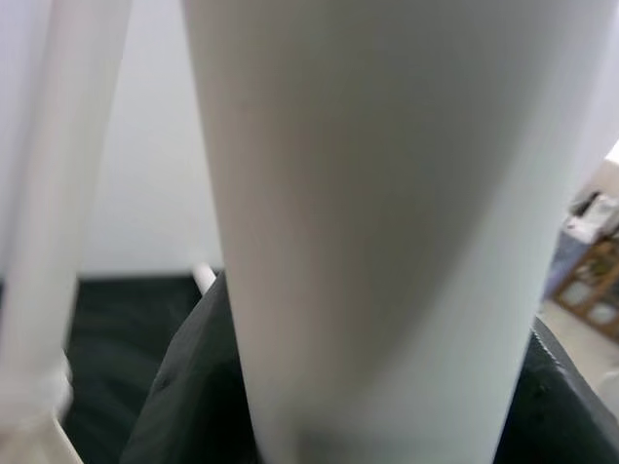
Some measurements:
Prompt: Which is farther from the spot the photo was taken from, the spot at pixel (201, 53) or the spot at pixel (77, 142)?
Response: The spot at pixel (77, 142)

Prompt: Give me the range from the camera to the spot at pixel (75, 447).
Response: Around 32.0 cm

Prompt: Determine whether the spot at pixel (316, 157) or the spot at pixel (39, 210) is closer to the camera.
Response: The spot at pixel (316, 157)

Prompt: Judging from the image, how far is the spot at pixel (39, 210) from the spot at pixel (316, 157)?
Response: Around 37.3 cm

